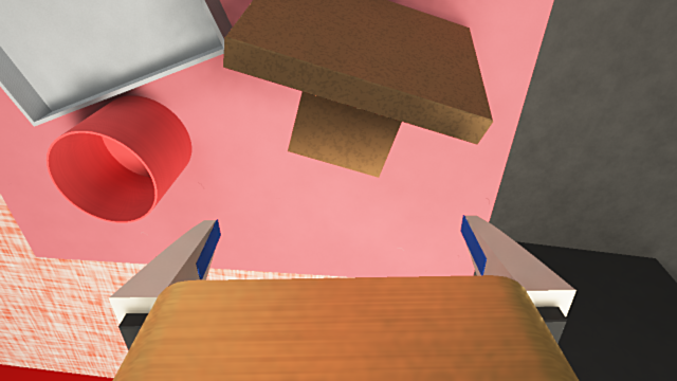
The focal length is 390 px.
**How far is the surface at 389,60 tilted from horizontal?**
~78 deg

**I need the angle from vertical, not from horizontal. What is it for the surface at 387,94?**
~79 deg

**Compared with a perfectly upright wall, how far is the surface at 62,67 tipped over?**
~90 deg

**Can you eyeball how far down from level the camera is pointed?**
~56 deg

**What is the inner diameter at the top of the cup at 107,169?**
~7.0 cm

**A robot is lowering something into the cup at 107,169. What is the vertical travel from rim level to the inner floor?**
~6.0 cm

